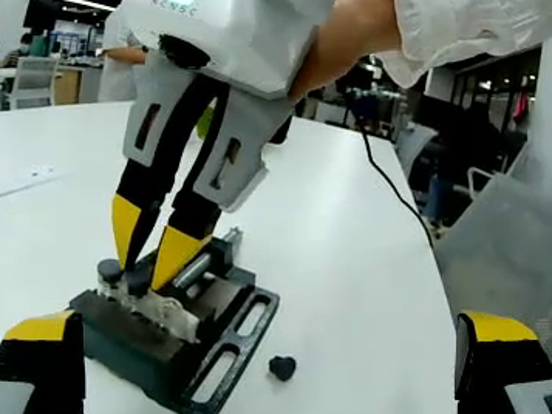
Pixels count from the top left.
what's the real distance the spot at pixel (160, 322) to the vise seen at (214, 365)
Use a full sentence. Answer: The distance separating the spot at pixel (160, 322) and the vise seen at (214, 365) is roughly 5.5 cm.
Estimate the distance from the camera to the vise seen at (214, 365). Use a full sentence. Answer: The photo places the vise seen at (214, 365) at a depth of 21.1 cm.
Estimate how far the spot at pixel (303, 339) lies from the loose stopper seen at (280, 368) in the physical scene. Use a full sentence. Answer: The loose stopper seen at (280, 368) and the spot at pixel (303, 339) are 5.1 cm apart.
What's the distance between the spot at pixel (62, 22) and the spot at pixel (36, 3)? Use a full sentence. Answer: The Euclidean distance from the spot at pixel (62, 22) to the spot at pixel (36, 3) measures 262.9 cm.
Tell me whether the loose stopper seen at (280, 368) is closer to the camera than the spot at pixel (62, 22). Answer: yes
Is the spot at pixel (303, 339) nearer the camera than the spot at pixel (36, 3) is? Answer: yes
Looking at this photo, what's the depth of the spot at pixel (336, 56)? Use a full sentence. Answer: The camera is separated from the spot at pixel (336, 56) by 16.5 cm.
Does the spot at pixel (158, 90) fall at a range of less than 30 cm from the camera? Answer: yes
